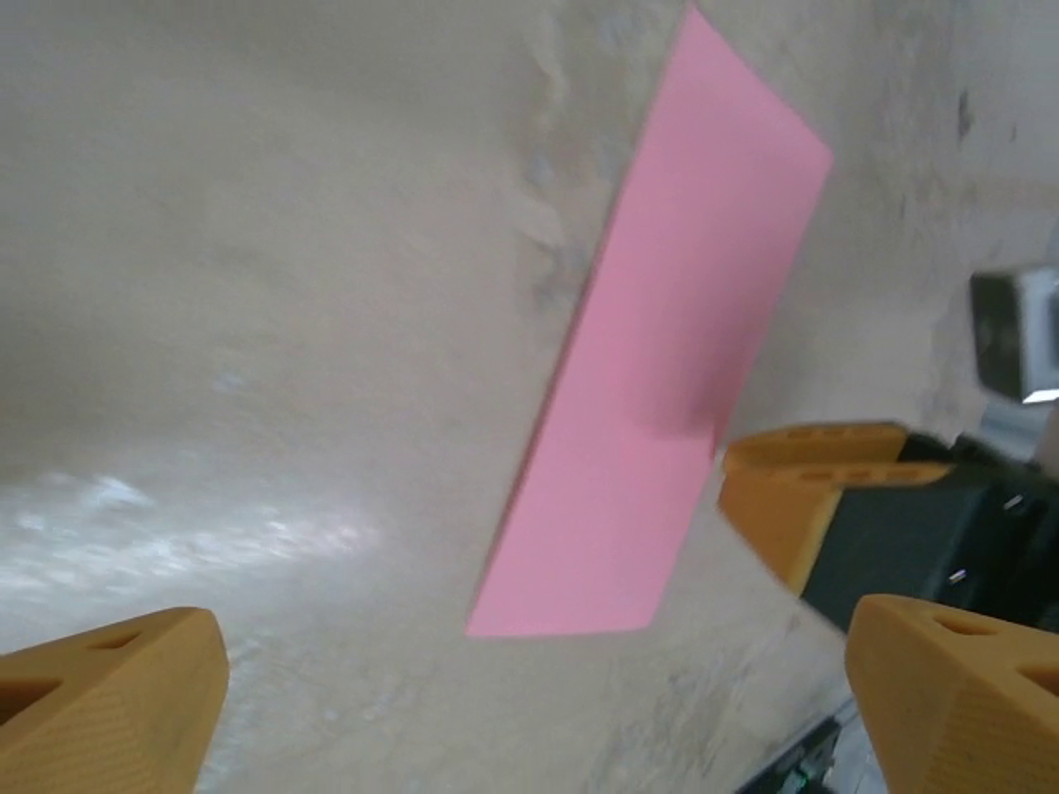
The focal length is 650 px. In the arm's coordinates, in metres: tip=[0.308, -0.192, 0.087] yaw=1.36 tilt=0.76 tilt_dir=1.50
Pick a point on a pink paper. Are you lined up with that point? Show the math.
Pink paper: at (730, 169)
Going straight down, the gripper lands at: (307, 465)
Gap right in the picture ~ 0.154 m
Gap up in the picture ~ 0.060 m
Picture right, in the arm's axes = (cos(yaw), sin(yaw)) = (cos(1.36), sin(1.36)) = (0.209, 0.978)
Picture up, in the arm's axes = (-sin(yaw), cos(yaw)) = (-0.978, 0.209)
Move = gap right * picture right + gap up * picture up = 0.154 * (0.209, 0.978) + 0.060 * (-0.978, 0.209) = (-0.026, 0.163) m
New position = tip + move = (0.308, -0.192) + (-0.026, 0.163) = (0.282, -0.029) m
Distance to move = sqrt((-0.026)**2 + 0.163**2) = 0.165 m
Lined up (within 0.02 m)? 0.165 >= 0.02, so no
